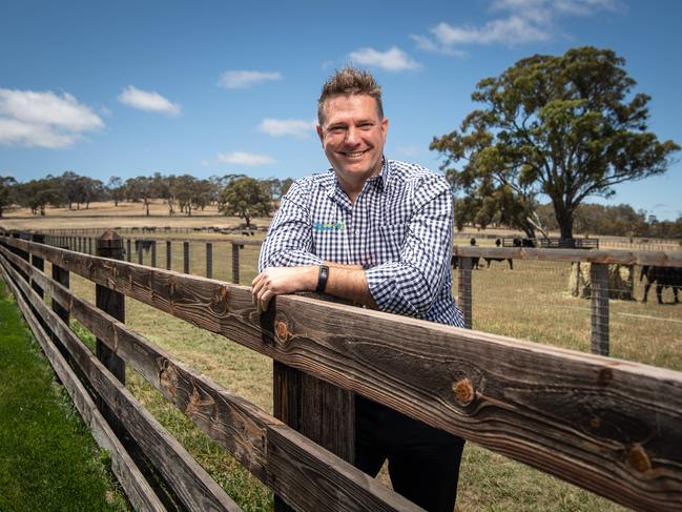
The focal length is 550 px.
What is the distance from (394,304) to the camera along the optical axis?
6.26ft

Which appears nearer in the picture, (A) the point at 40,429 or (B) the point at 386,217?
(B) the point at 386,217

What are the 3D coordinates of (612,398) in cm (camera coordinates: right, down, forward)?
(40, 21, 81)

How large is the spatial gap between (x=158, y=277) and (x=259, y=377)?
328 centimetres

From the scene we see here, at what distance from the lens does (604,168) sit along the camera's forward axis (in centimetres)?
3600

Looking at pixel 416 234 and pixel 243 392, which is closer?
pixel 416 234

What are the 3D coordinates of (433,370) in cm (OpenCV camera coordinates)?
(19, 23, 113)

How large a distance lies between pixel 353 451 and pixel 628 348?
6.90 meters

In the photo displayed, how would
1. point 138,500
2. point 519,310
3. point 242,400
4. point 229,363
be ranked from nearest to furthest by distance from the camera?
point 242,400, point 138,500, point 229,363, point 519,310

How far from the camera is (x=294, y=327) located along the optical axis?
1579 mm

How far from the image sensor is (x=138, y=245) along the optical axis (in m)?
20.5

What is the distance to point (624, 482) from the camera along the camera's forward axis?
0.81m

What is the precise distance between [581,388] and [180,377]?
191 centimetres

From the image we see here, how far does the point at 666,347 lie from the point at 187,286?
23.3 feet

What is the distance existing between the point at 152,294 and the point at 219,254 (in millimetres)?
25360

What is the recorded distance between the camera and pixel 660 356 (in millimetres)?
6770

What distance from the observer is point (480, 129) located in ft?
132

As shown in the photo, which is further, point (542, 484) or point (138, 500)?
point (542, 484)

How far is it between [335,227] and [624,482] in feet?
5.33

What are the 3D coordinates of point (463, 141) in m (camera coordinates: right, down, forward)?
(9.21, -8.58, 41.28)

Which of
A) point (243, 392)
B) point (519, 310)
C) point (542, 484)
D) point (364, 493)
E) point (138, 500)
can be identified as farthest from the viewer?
point (519, 310)

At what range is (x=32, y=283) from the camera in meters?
8.26

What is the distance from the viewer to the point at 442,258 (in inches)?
79.0
